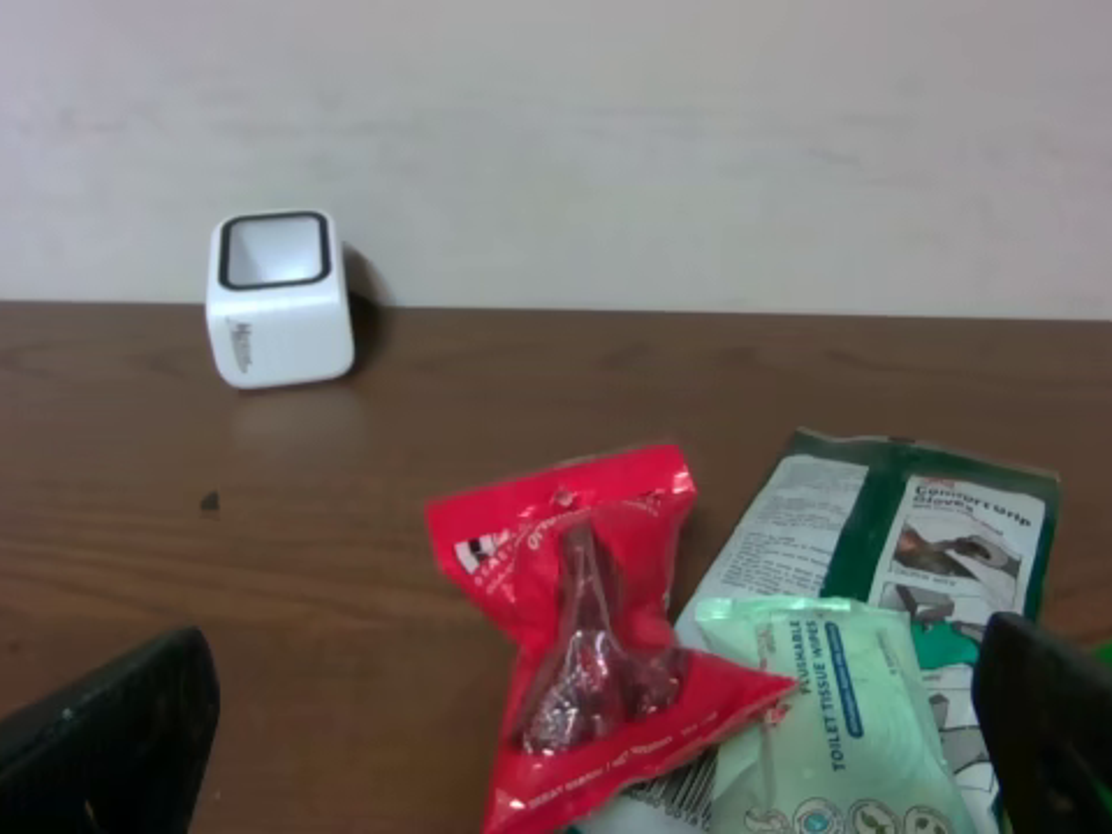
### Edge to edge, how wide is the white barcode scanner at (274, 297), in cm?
8.4

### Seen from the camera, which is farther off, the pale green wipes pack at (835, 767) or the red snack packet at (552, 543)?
red snack packet

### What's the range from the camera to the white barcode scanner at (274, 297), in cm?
47.2

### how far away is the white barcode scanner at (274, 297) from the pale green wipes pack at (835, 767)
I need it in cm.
40.8

